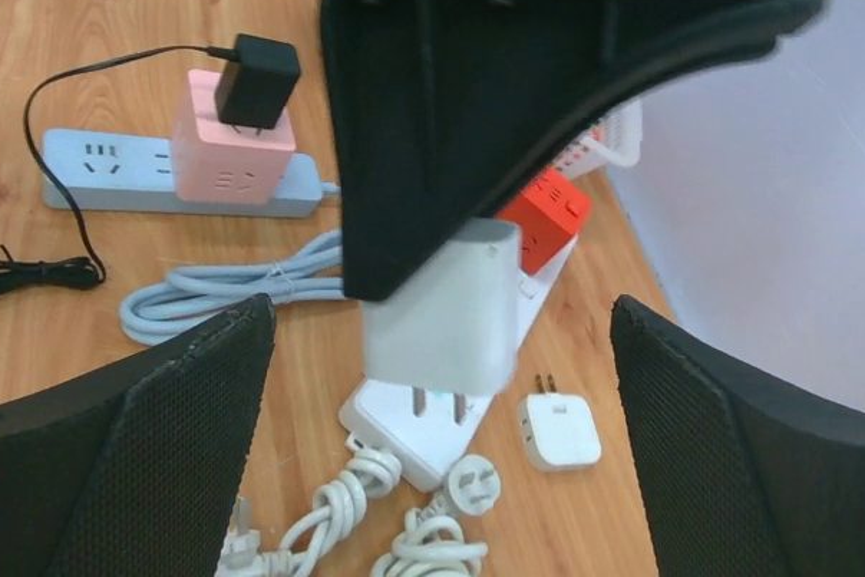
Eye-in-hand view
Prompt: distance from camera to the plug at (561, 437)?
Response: 46.3 cm

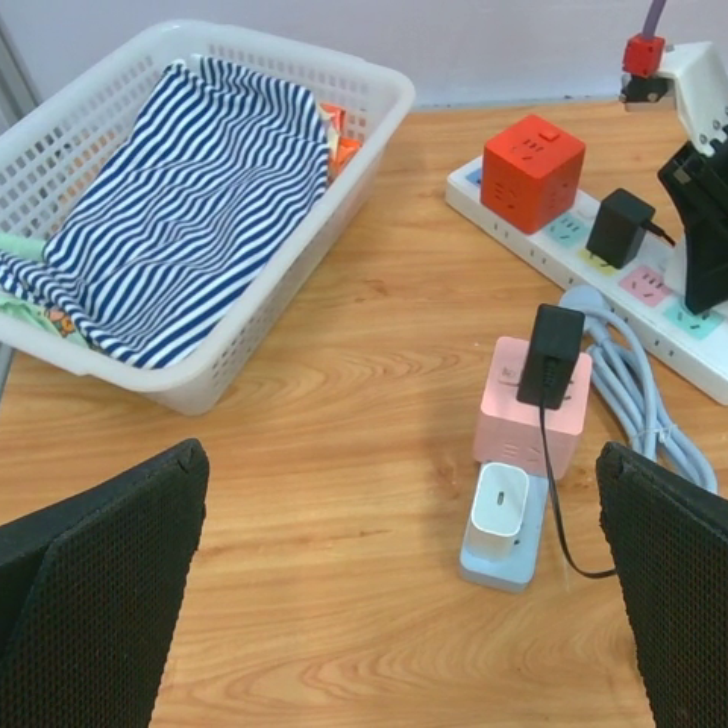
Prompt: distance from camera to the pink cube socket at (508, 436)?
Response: 38.6 cm

